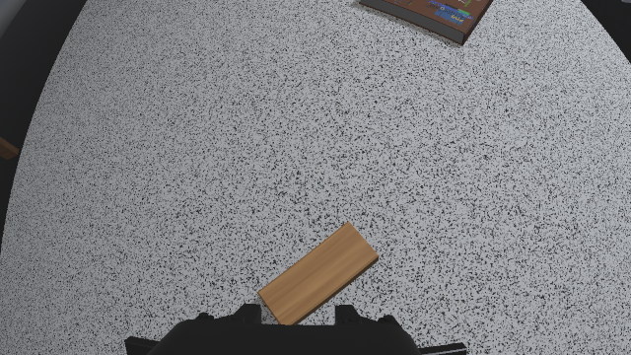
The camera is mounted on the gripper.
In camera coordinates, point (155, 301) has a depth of twenty-six centimetres.
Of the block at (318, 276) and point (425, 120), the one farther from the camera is point (425, 120).
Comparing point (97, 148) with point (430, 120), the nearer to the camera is point (430, 120).
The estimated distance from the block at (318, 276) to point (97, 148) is thirty-two centimetres.
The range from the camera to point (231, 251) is twenty-six centimetres.
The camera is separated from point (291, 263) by twenty-five centimetres.
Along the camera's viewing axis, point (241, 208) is twenty-eight centimetres out.
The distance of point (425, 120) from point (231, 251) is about twenty-one centimetres.
